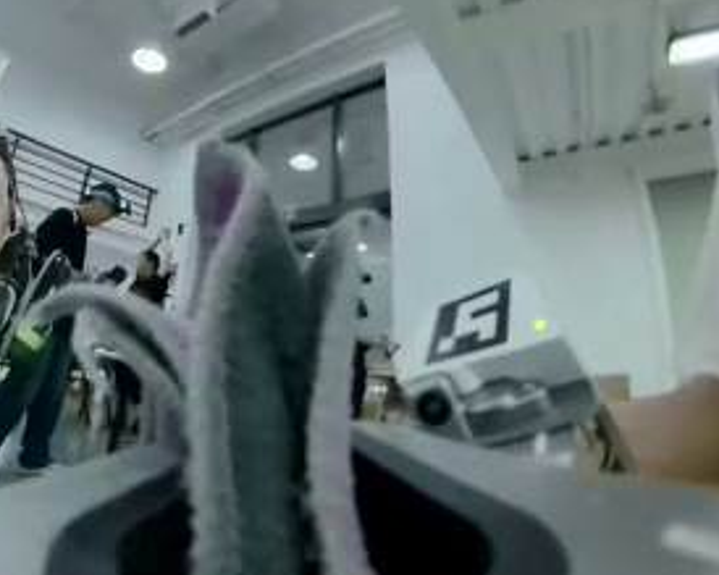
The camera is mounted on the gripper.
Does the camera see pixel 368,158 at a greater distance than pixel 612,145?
yep
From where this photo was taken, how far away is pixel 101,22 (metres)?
4.41 m
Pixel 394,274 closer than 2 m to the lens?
nope
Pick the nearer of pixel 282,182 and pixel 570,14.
pixel 570,14
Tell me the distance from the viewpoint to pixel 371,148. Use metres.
5.01 m
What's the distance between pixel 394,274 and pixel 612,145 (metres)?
2.45 m
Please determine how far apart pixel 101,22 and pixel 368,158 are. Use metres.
4.72 m
